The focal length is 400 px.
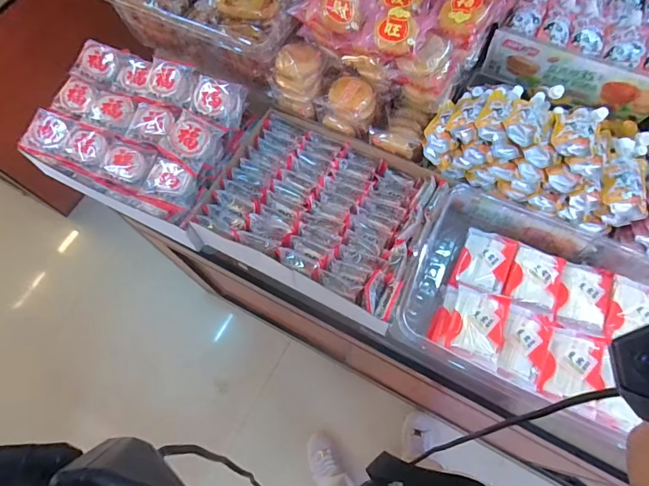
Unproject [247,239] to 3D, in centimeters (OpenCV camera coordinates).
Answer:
(-12.4, -0.6, 64.9)

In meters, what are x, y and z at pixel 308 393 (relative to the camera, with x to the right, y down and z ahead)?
(-0.057, 0.539, 1.439)

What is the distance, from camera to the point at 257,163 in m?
0.71

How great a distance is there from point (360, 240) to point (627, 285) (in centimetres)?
40.9

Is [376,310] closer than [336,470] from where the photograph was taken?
Yes

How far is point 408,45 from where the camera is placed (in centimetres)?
59.0

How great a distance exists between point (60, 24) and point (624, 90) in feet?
5.21

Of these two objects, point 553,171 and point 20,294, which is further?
point 20,294

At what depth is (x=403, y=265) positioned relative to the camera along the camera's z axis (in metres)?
0.62

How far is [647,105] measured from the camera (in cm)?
66.0

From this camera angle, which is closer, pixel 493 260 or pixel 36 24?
pixel 493 260

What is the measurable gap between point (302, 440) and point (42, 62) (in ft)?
5.04

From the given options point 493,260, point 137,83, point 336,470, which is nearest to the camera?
point 493,260

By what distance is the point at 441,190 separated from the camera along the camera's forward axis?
0.67m

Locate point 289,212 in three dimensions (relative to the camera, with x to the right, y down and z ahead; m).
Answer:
(-0.058, -0.050, 0.671)

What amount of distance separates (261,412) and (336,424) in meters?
0.26

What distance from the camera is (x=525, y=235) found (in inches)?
26.71

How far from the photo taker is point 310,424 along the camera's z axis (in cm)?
139.0

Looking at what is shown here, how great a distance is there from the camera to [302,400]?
1.43 metres

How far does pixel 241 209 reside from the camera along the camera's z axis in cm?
67.8

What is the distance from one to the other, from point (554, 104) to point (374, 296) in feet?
1.38

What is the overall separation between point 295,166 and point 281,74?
0.490 feet

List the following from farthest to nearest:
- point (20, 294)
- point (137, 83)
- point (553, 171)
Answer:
point (20, 294) > point (137, 83) > point (553, 171)
